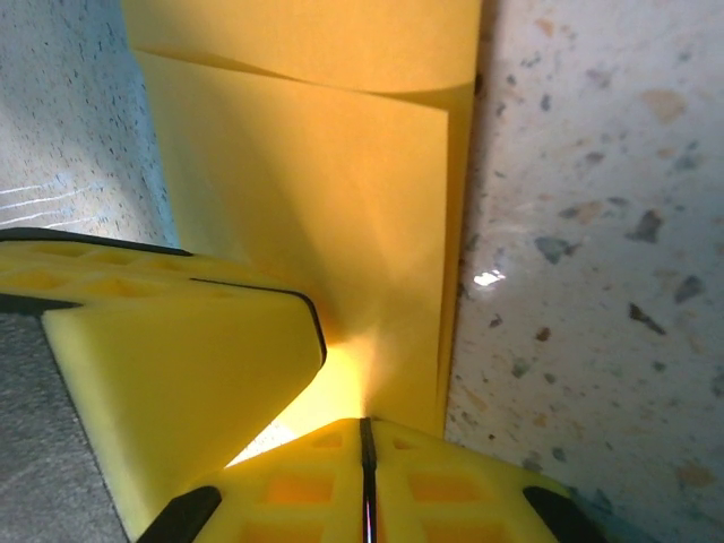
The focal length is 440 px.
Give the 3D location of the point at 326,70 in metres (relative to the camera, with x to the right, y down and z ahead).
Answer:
(-0.005, -0.030, 0.064)

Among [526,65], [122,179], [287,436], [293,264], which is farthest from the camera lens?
[122,179]

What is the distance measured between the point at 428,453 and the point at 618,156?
53 mm

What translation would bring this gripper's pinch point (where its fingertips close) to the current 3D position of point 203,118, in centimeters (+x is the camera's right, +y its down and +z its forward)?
(-3.6, -6.9, 0.2)

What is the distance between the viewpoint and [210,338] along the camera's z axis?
6.5cm

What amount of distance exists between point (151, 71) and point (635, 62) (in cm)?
10.4

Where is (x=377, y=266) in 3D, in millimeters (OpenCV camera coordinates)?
(2, -2, 71)

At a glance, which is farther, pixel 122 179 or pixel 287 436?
pixel 122 179

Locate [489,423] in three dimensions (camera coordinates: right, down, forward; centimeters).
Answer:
(2.0, 2.3, 6.9)

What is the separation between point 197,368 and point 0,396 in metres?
0.023

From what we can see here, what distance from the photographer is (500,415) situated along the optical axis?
6.7 cm

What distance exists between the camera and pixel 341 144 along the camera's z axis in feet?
0.220

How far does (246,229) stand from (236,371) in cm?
4.0

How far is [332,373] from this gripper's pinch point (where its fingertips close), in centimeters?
1.6

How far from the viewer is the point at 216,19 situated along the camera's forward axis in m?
0.079

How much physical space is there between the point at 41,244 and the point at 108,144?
0.243ft

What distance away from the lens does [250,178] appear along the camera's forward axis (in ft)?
0.294

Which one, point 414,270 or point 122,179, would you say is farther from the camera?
point 122,179

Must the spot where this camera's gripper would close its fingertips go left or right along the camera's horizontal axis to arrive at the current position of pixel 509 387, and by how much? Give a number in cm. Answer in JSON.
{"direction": "right", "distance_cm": 2.0}

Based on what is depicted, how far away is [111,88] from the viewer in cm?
12.7

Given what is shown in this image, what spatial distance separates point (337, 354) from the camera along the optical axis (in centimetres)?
8.9

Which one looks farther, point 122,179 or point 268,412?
point 122,179

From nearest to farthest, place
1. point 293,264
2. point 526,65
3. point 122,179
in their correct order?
point 526,65
point 293,264
point 122,179

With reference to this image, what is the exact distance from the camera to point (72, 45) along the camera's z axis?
137 mm

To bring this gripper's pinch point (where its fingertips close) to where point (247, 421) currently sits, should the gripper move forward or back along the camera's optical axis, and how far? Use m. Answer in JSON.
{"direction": "back", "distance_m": 0.023}

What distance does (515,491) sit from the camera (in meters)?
0.061
